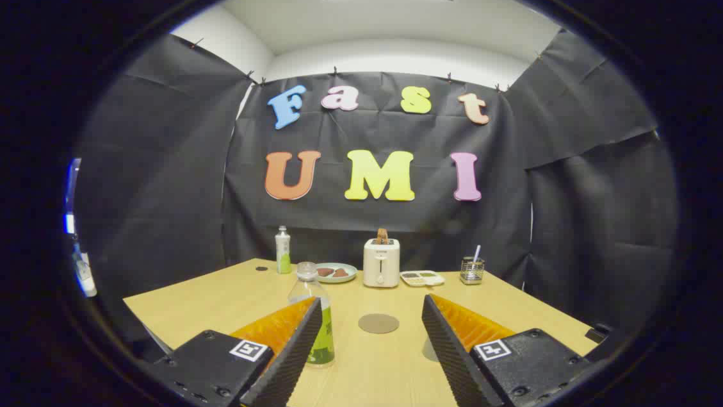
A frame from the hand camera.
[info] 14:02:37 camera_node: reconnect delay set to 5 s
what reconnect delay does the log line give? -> the reconnect delay is 5 s.
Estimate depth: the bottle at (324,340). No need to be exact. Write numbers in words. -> Twenty-two centimetres.
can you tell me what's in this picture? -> a gripper with orange-lined fingers reaches over a light wooden table holding bottles, a white toaster, a plate and a sectioned tray, with colorful letters hung on a black backdrop behind it.
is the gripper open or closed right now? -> the gripper is open.
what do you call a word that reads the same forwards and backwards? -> it's called a palindrome.
